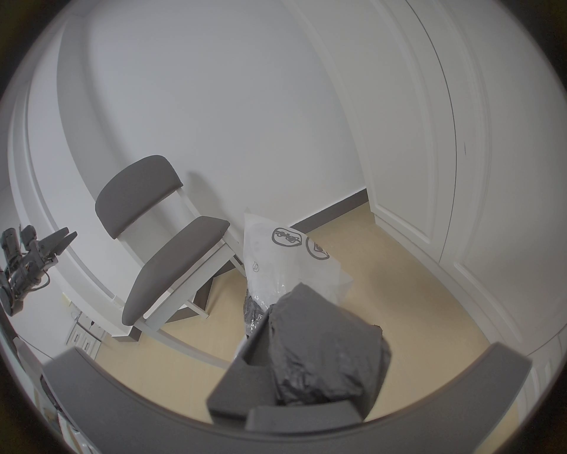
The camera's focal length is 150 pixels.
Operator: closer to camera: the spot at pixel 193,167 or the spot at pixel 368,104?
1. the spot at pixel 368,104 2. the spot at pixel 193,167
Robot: 1
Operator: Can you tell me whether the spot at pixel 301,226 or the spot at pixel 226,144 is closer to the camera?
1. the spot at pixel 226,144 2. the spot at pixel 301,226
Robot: 1
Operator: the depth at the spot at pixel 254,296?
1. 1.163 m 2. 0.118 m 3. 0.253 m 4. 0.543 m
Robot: 2
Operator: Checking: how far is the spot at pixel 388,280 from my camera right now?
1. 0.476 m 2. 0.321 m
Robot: 1
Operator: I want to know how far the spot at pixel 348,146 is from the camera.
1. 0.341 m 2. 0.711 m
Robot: 2
